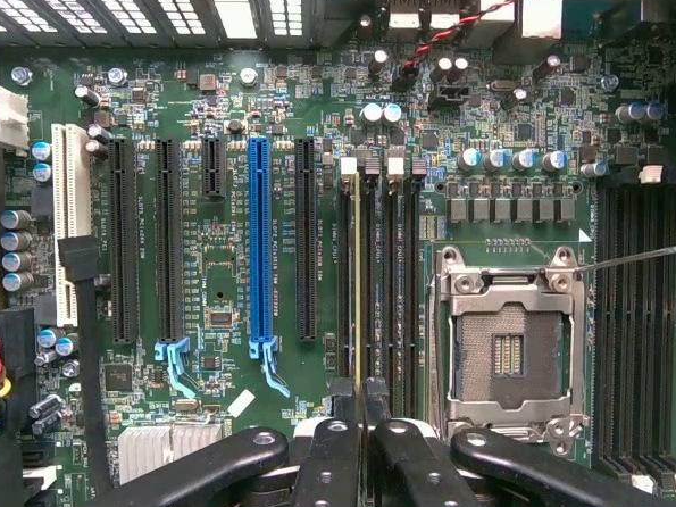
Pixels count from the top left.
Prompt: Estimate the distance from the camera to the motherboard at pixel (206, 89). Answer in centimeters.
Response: Approximately 20.4 cm

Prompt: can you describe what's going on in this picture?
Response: a black gripper reaches in from the bottom over a computer's circuit board. there are long expansion slots on the left, memory slots in the middle and on the far right, and a metal-framed cpu socket on the right. small capacitors and chips are scattered all around.

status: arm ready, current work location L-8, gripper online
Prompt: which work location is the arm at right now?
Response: location L-8

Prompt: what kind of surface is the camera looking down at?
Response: it's looking down at a green circuit board covered in electronic parts.

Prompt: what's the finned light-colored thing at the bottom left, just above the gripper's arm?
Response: it looks like a metal heatsink.

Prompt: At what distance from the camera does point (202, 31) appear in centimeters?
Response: Approximately 18.8 cm

